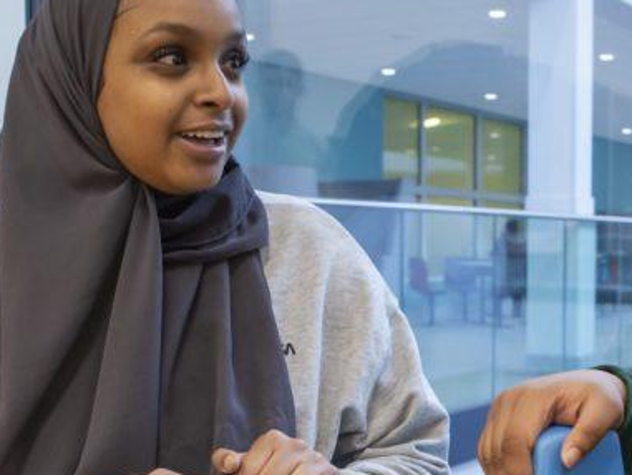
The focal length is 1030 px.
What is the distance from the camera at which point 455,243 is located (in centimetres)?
346

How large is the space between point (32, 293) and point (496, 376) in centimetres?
270

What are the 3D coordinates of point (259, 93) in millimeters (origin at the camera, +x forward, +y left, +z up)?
(3912, 202, 537)

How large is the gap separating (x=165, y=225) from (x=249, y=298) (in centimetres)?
13

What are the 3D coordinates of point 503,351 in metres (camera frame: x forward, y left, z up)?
(3.79, -0.69, -0.43)

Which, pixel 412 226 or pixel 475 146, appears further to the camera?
pixel 475 146

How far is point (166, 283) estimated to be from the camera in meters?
1.21

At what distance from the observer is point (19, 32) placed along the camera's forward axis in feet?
7.29

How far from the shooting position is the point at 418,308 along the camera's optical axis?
3478 millimetres

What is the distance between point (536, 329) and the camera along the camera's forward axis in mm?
3974

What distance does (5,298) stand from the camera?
1.20 metres

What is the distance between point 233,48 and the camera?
4.03ft

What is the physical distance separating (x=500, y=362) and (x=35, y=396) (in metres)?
2.76

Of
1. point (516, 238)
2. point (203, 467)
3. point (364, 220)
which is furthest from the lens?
point (516, 238)

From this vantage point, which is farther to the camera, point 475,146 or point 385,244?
point 475,146

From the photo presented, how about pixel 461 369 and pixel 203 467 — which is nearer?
pixel 203 467

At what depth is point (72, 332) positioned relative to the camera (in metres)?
1.18

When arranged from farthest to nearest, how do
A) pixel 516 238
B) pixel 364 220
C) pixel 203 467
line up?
pixel 516 238, pixel 364 220, pixel 203 467

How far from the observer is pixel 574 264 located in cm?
394

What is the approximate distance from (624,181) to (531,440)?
131 inches

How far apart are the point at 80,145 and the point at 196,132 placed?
0.13 m

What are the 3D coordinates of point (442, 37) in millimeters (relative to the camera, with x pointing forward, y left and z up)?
(4794, -591, 944)

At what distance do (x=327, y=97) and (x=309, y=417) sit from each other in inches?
127
